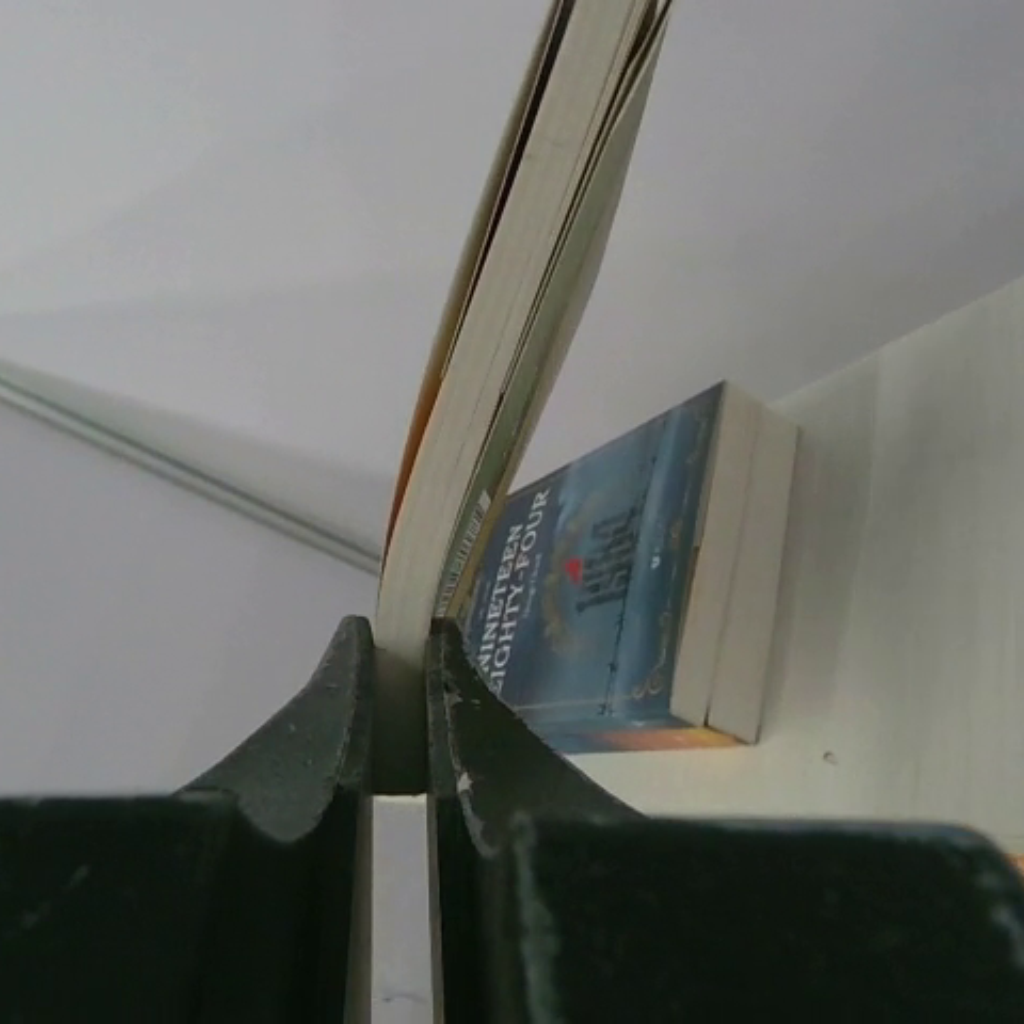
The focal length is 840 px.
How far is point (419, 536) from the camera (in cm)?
12.1
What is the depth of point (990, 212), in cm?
42.5
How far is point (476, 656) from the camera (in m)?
0.46
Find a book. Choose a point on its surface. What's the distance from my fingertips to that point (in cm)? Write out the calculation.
Where the fingertips would meet: pixel (407, 632), depth ≈ 14.9 cm
Book: pixel (621, 613), depth ≈ 34.6 cm
Forward = object depth - fingertip depth = 34.6 - 14.9 = 19.7 cm
Right of the fingertips ≈ 8.4 cm
Down from the fingertips ≈ 1.9 cm
Straight-line distance = sqrt(forward^2 + right^2 + down^2) = sqrt(19.7^2 + 8.4^2 + 1.9^2) = 21.5 cm
